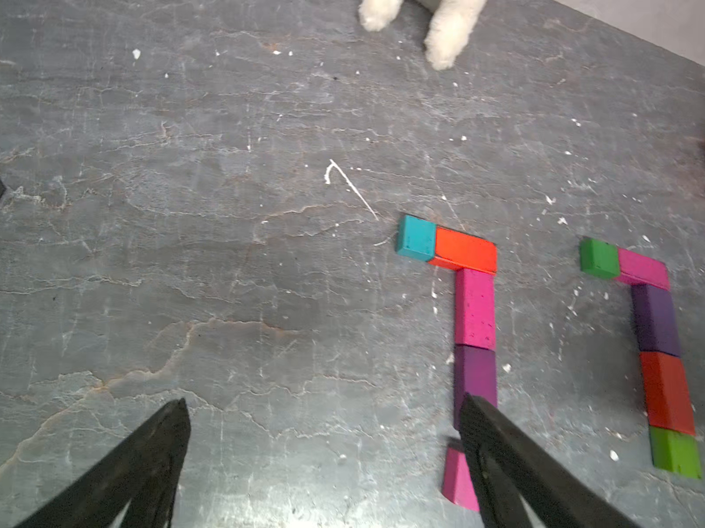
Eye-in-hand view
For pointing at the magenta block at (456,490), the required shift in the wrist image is down.
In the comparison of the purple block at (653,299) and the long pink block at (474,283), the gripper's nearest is the long pink block.
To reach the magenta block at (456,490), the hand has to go right.
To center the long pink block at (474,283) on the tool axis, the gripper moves 13 cm right and 5 cm down.
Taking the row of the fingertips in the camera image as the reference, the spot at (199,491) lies below it.
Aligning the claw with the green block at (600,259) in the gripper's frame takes 27 cm right and 5 cm down.
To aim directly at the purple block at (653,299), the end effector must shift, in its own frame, down.
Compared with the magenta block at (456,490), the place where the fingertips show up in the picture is higher.
